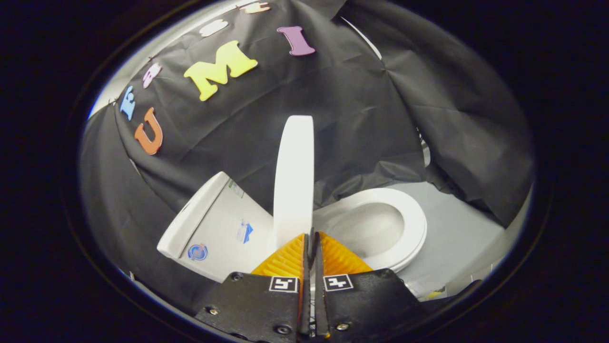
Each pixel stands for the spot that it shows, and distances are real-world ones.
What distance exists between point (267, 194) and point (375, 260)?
0.938 meters

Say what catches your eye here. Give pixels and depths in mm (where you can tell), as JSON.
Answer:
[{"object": "toilet lid", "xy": [293, 180]}, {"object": "seat ring", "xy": [409, 223]}, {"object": "black cloth wall", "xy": [361, 110], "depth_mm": 868}, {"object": "bowl", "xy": [368, 228]}, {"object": "tank", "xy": [217, 223], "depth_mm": 317}]

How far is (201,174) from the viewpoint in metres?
0.837

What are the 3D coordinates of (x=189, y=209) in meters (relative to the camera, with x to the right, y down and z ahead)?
(-0.271, 0.094, 0.256)

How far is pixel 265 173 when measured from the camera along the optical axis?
100.1cm

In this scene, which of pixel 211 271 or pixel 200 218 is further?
pixel 200 218

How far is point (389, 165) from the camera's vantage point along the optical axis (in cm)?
103.1

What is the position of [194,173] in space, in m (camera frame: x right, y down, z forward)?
(-0.764, 0.000, 0.816)

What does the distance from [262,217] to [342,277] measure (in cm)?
50.4

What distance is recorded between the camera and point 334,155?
3.378ft

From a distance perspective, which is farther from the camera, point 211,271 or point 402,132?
point 402,132

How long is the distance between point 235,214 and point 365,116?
95.5cm

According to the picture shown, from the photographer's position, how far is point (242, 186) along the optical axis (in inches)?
39.49

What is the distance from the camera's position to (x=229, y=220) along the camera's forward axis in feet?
1.198

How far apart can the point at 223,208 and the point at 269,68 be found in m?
0.832

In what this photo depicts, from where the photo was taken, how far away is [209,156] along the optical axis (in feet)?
2.655

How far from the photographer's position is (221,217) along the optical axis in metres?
0.345
